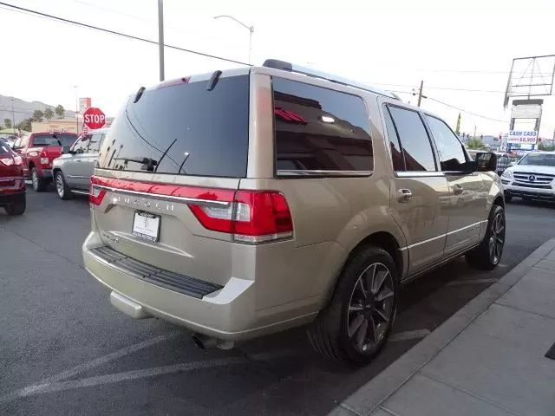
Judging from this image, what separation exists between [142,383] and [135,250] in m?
0.87

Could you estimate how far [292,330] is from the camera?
3572 mm

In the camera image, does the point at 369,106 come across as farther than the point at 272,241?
Yes

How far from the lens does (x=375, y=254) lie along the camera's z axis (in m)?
2.97

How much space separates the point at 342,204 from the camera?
2668 millimetres

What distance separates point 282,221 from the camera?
7.53 feet

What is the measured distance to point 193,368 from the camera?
3.00 m

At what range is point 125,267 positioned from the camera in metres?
2.82

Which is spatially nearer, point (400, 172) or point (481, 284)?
point (400, 172)

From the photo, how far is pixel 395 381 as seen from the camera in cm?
280

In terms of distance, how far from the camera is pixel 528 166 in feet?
41.3

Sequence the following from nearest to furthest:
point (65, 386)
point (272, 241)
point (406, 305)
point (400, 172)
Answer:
1. point (272, 241)
2. point (65, 386)
3. point (400, 172)
4. point (406, 305)

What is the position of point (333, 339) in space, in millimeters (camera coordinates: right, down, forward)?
(361, 848, 2771)

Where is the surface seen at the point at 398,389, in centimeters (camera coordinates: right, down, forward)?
(76, 115, 271)

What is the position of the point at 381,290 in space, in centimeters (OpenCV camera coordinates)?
(76, 61, 317)

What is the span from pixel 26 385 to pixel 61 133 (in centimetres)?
1297

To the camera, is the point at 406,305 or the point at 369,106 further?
the point at 406,305

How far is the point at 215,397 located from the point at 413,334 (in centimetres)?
181

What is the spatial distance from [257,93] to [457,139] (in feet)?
10.3

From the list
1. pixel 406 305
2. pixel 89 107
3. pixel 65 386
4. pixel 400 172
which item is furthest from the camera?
pixel 89 107

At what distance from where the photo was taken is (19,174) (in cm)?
839

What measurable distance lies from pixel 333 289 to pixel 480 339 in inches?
61.3

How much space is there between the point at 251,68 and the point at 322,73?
0.80 metres
